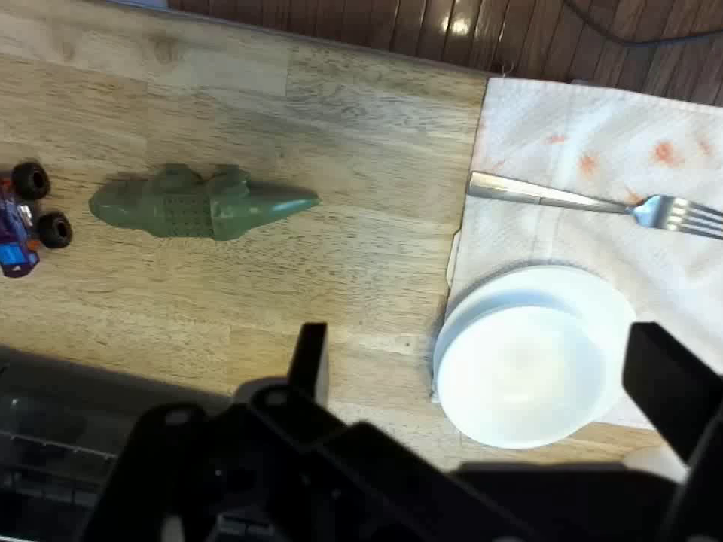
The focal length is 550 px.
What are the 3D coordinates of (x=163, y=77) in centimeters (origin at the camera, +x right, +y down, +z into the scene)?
(-14.1, -13.8, 39.9)

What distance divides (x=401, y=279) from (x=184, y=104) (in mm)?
213

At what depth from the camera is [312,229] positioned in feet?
1.455

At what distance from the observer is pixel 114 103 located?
408 millimetres

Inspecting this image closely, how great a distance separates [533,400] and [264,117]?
13.13 inches

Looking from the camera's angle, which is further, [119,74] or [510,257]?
[510,257]

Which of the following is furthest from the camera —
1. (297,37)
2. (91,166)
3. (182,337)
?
(182,337)

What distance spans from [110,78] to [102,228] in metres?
0.119

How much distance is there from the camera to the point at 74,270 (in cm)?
46.9

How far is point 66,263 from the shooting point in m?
0.466

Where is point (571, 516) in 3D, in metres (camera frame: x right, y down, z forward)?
(0.032, 0.038, 0.084)

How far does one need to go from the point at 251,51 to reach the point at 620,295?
0.343m

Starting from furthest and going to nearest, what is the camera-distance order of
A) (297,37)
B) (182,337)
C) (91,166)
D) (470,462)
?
(470,462) > (182,337) > (91,166) > (297,37)

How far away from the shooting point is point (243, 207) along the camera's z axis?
38.6 centimetres

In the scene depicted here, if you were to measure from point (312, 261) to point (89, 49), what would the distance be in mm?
219

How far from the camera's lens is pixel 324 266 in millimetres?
457

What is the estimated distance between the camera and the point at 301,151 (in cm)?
41.7

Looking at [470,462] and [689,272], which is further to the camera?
[470,462]

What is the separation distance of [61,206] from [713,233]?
1.687ft

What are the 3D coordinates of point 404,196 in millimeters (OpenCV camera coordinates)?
(33, -58, 428)

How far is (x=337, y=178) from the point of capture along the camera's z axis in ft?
1.390

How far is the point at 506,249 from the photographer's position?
0.442 meters

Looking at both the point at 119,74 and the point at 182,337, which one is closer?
the point at 119,74
